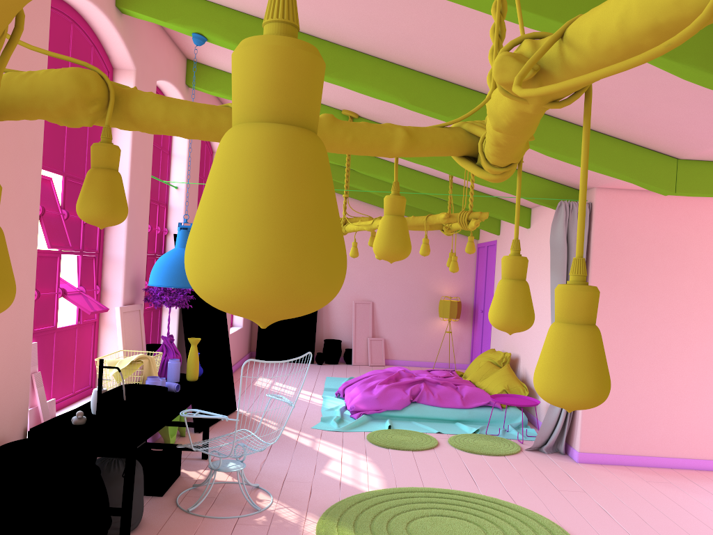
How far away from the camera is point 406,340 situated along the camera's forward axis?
12582mm

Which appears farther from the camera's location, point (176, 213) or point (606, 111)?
point (176, 213)

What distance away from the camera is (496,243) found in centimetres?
1093

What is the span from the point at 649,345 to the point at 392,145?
19.6 ft

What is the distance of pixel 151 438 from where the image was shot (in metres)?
6.29

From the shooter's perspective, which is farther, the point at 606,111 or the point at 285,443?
the point at 285,443

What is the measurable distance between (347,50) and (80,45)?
205cm

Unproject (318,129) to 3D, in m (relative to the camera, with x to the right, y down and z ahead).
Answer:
(-0.09, -0.34, 1.44)

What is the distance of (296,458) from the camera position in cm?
616

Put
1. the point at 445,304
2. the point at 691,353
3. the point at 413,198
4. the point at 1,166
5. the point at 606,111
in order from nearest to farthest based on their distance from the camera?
the point at 1,166, the point at 606,111, the point at 691,353, the point at 413,198, the point at 445,304

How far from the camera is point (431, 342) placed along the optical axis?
1259 cm

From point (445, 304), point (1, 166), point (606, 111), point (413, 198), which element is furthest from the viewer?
point (445, 304)

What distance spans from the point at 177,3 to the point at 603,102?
3277mm

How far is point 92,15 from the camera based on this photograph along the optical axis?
184 inches

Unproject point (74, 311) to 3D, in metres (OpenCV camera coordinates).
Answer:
(-2.44, 0.32, 5.36)

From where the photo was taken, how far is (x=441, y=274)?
41.3ft

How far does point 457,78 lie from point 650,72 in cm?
150

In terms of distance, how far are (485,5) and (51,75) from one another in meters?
2.20

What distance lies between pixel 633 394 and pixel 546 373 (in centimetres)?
644

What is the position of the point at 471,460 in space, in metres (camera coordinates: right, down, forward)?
(1.20, 1.93, 6.44)

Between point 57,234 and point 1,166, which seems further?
point 57,234

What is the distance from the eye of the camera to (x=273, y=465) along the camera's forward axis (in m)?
5.88

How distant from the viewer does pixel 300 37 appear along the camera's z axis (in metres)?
4.82
